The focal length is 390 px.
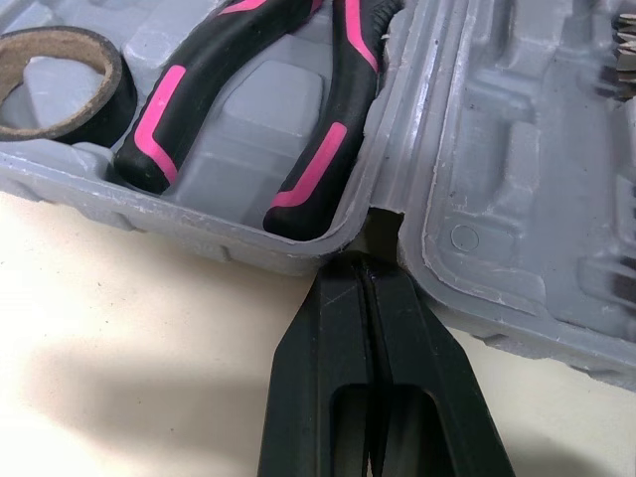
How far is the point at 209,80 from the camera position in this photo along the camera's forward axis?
0.347 ft

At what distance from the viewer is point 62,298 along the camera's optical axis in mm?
95

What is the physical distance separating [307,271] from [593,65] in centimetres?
12.6

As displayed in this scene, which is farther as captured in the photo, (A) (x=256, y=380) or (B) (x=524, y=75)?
(B) (x=524, y=75)

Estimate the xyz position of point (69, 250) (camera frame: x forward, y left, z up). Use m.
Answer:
(0.098, 0.062, -0.003)

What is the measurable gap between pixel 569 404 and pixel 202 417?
86 mm

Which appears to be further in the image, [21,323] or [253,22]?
[253,22]

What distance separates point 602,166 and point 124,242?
0.136 metres

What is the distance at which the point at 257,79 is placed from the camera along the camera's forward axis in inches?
4.51

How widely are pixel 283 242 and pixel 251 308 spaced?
0.024m

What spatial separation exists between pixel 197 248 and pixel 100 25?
0.258ft

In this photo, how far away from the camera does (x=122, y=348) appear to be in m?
0.092

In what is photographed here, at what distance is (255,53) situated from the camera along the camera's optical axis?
11.8 cm

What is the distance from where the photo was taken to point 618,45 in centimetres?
13.8

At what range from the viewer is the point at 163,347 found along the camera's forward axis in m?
0.092

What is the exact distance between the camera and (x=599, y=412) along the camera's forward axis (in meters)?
0.093

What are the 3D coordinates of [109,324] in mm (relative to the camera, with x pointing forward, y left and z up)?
(94, 49, -21)

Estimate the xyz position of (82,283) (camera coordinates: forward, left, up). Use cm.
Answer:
(9.6, 5.8, -1.1)

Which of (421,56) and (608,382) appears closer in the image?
(608,382)

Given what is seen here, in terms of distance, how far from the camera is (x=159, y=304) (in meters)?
0.096

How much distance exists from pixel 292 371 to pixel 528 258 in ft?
0.218
